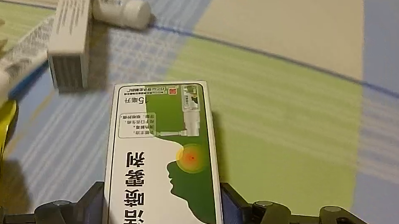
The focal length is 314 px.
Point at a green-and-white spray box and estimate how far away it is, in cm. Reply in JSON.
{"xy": [162, 181], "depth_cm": 13.0}
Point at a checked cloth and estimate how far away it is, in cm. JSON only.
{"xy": [288, 26], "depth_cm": 25.3}
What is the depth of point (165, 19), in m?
0.271
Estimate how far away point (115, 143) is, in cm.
14.4
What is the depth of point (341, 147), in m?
0.183
